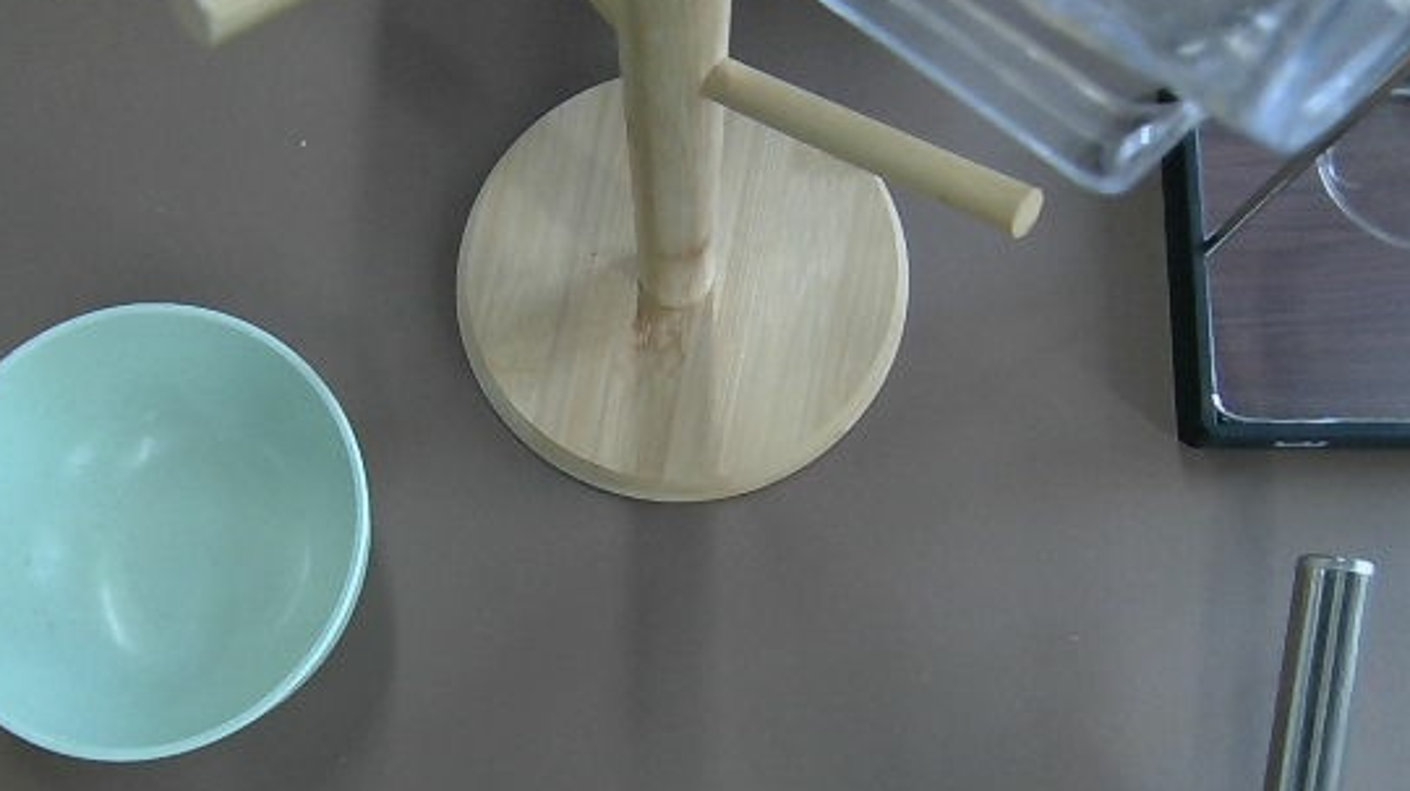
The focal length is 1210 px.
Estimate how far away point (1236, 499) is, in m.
0.386
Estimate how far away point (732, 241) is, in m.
0.400
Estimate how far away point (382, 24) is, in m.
0.434
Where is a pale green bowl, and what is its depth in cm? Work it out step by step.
Pixel: (142, 520)
Edge pixels: (141, 306), (141, 758)
Span in pixels = 758 − 306 = 452 px
True span ≈ 13.3 cm
Distance = focal length × true span ÷ span in pixels = 1210 × 13.3 ÷ 452 = 35.6 cm
